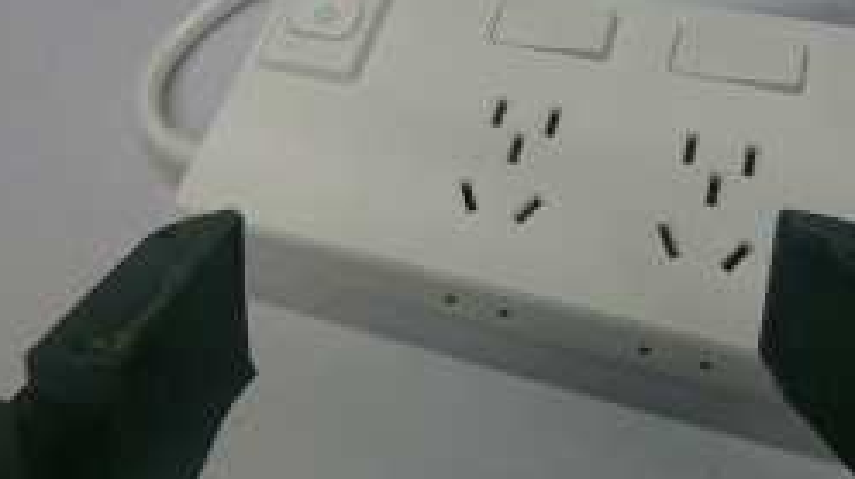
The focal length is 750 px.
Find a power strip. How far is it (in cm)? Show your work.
Location: (505, 149)
Edges: (661, 372), (715, 7)
Span in pixels = sqrt((715 - 661)^2 + (372 - 7)^2) = 369 px
True span ≈ 8.8 cm
Distance from the camera = focal length * true span / span in pixels = 750 * 8.8 / 369 = 17.9 cm
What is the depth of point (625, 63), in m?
0.177
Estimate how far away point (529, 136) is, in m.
0.172
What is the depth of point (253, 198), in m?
0.176
